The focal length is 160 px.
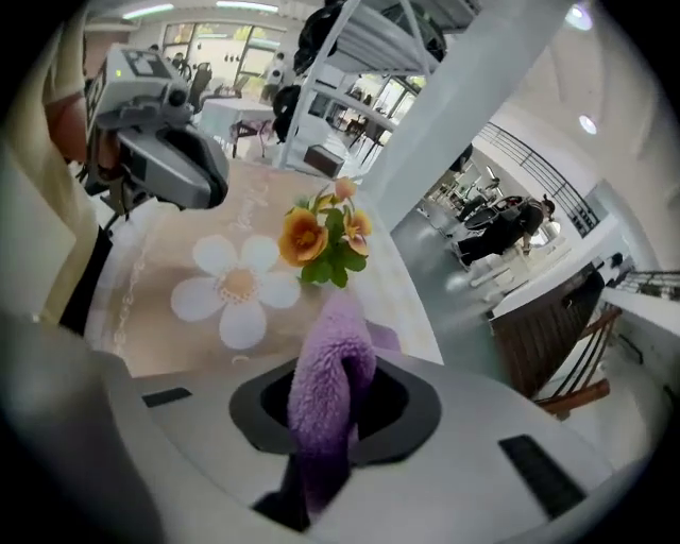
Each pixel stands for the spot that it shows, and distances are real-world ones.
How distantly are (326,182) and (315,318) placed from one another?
423 millimetres

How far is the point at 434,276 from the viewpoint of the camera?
1.505m

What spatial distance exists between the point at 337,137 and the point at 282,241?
1.864 metres

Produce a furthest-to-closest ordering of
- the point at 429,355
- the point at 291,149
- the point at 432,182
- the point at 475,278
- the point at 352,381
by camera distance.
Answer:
the point at 475,278 → the point at 291,149 → the point at 432,182 → the point at 429,355 → the point at 352,381

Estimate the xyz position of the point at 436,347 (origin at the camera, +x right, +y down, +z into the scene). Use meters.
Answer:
(0.208, 0.175, 0.299)

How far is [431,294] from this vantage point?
133.3 centimetres

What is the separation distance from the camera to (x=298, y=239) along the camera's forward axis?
0.151 metres

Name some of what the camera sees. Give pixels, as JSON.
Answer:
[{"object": "cloth", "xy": [327, 396]}]

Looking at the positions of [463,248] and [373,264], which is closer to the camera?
[373,264]

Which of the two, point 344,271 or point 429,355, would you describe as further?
point 429,355

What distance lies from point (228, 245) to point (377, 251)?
310mm

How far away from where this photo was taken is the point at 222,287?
0.612 feet

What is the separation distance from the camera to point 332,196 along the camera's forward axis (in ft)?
0.519

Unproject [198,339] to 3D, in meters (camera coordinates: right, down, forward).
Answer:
(-0.166, 0.084, 0.141)

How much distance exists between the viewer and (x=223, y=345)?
0.502 ft

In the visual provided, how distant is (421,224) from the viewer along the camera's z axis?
6.833ft

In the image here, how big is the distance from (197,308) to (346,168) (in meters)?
1.119

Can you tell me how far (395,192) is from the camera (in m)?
0.720
